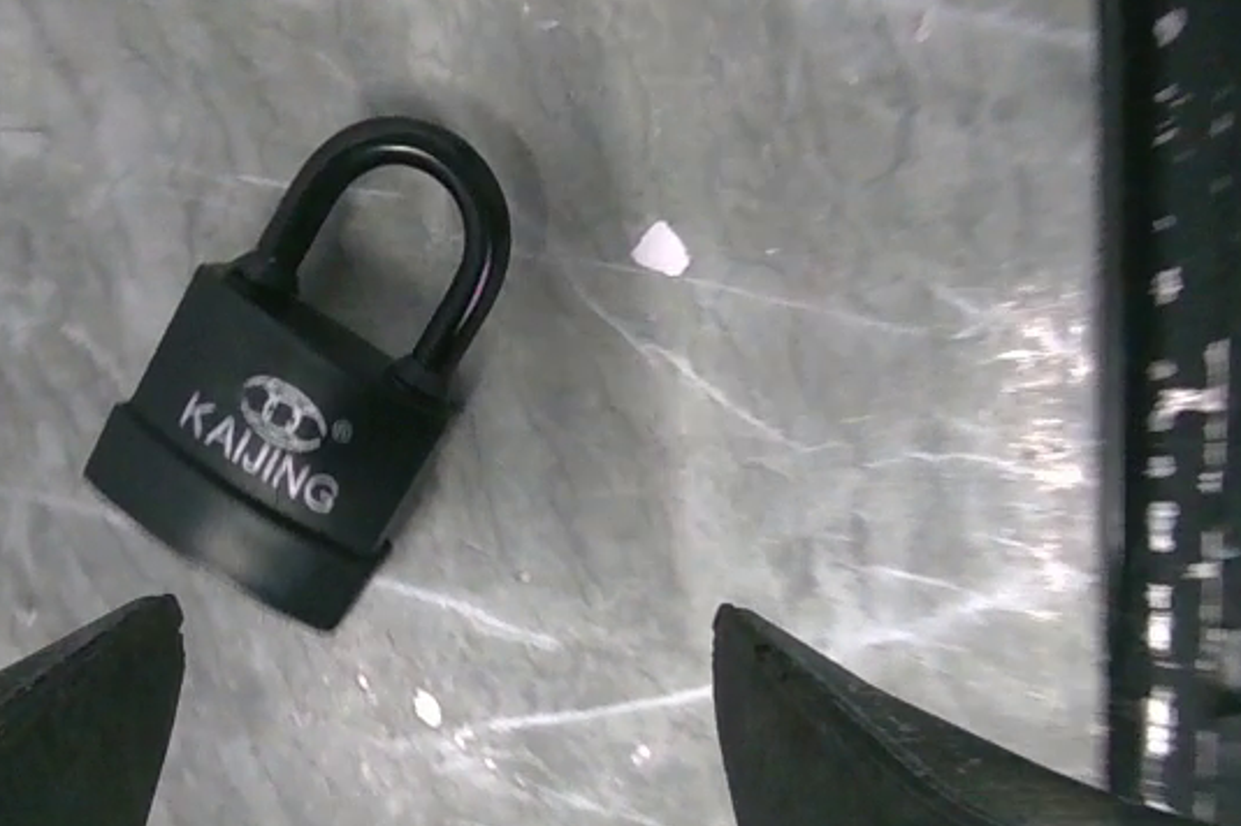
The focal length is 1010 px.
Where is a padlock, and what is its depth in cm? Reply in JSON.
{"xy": [272, 435], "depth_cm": 17.6}
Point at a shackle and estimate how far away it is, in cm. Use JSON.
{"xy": [395, 140], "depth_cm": 17.1}
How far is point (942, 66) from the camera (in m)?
0.164
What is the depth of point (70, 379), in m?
0.209
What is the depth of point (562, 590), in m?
0.204
